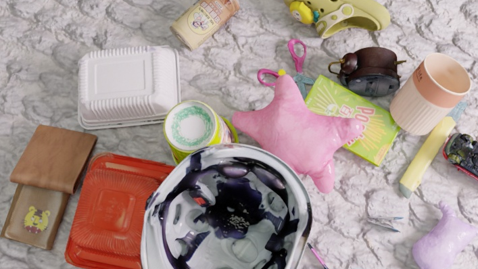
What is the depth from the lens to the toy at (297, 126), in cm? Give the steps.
Edge pixels: (234, 113), (334, 186)
Actual span parallel to the image plane ~ 19.2 cm
Span in the image = sqrt((334 - 234)**2 + (186 - 113)**2) = 124 px
Focal length ~ 620 px
Distance = focal length * actual span / span in the image = 620 * 19.2 / 124 = 96.0 cm
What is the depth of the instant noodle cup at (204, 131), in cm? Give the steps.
Edge pixels: (167, 142), (229, 120)
Actual span parallel to the image plane ~ 10.1 cm
Span in the image = sqrt((229 - 167)**2 + (142 - 120)**2) = 66 px
Distance = focal length * actual span / span in the image = 620 * 10.1 / 66 = 94.9 cm
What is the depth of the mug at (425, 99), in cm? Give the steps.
Edge pixels: (458, 62), (399, 126)
Actual span parallel to the image plane ~ 13.5 cm
Span in the image = sqrt((458 - 399)**2 + (126 - 62)**2) = 87 px
Distance = focal length * actual span / span in the image = 620 * 13.5 / 87 = 96.2 cm
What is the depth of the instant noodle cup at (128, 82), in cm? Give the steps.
Edge pixels: (78, 88), (180, 88)
Actual span parallel to the image plane ~ 16.8 cm
Span in the image = 180 - 78 = 102 px
Distance = focal length * actual span / span in the image = 620 * 16.8 / 102 = 102.1 cm
